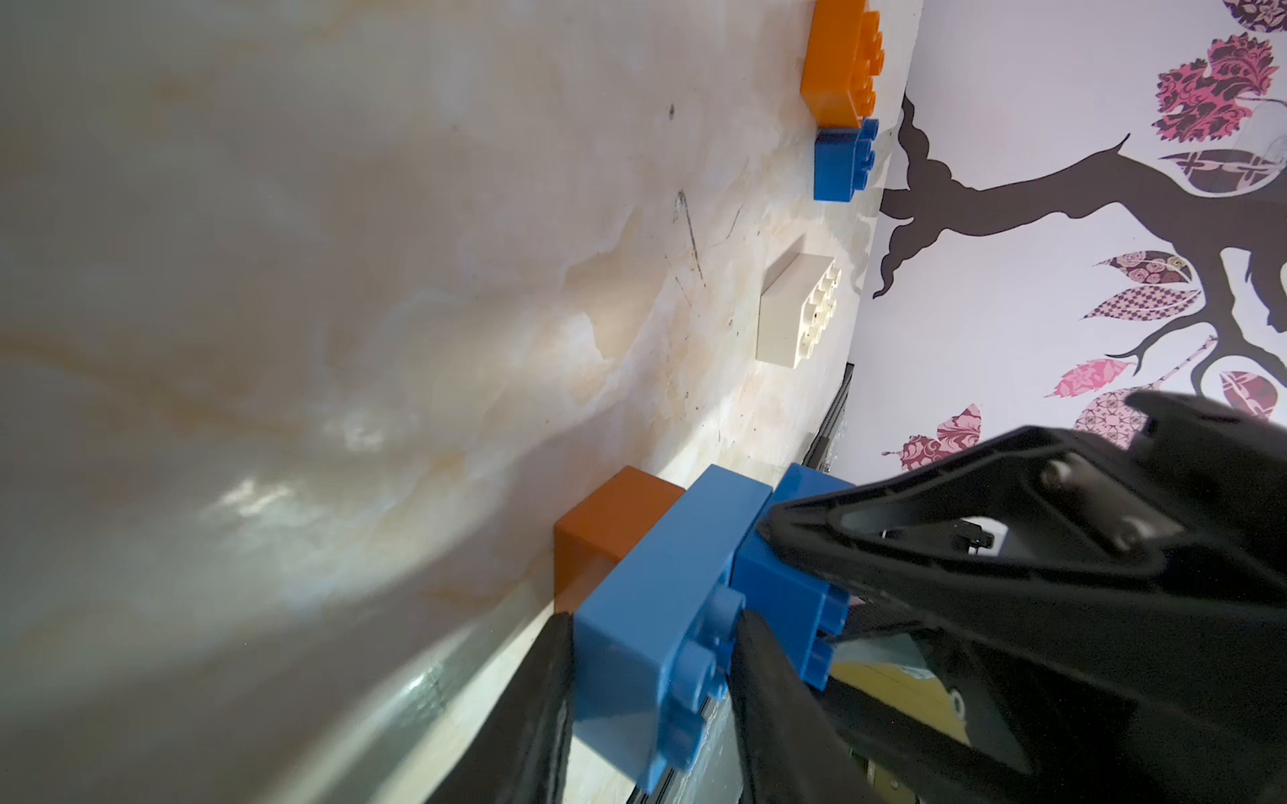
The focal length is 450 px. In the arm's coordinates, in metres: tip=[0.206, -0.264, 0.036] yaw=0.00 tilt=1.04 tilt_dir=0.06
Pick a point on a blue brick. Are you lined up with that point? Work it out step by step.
Blue brick: at (647, 606)
Spot straight below the gripper: (572, 598)
Gap right in the image ≈ -0.006 m, after correcting for the viewing angle (in raw pixels, the point is right of the landing spot)
Gap up in the image ≈ 0.018 m
Image right, in the arm's axes = (cos(yaw), sin(yaw)) = (cos(0.00), sin(0.00)) = (1.000, 0.000)
Image up, in the arm's axes = (-sin(yaw), cos(yaw)) = (0.000, 1.000)
Move = gap right × image right + gap up × image up = -0.006 × (1.000, 0.000) + 0.018 × (0.000, 1.000) = (-0.006, 0.018) m
Target = tip + move = (0.206, -0.264) + (-0.006, 0.018) = (0.200, -0.246) m
Length of the move = √((-0.006)² + 0.018²) = 0.019 m
Lined up (within 0.02 m)? 0.019 < 0.02, so yes
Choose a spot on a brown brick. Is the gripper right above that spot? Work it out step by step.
Brown brick: at (614, 529)
Spot straight below the gripper: (572, 598)
Gap right in the image ≈ 0.008 m
Gap up in the image ≈ 0.016 m
Image right, in the arm's axes = (cos(yaw), sin(yaw)) = (cos(0.00), sin(0.00)) = (1.000, 0.000)
Image up, in the arm's axes = (-sin(yaw), cos(yaw)) = (0.000, 1.000)
Move = gap right × image right + gap up × image up = 0.008 × (1.000, 0.000) + 0.016 × (0.000, 1.000) = (0.008, 0.016) m
Target = tip + move = (0.206, -0.264) + (0.008, 0.016) = (0.214, -0.248) m
Length of the move = √(0.008² + 0.016²) = 0.018 m
Lined up (within 0.02 m)? 0.018 < 0.02, so yes
